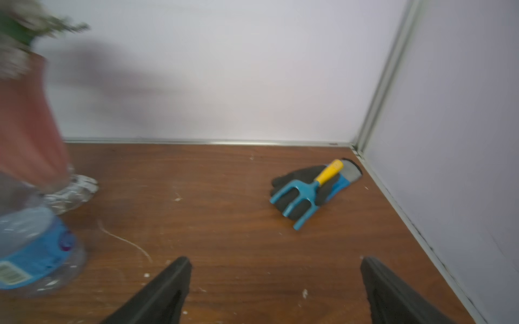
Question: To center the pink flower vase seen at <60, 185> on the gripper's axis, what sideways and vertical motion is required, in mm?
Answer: 372 mm to the left; 87 mm down

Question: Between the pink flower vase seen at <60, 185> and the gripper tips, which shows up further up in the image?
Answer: the pink flower vase seen at <60, 185>

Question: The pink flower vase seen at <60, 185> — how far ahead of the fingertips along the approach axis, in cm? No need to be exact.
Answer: 21 cm

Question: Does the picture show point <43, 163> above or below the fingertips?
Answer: above

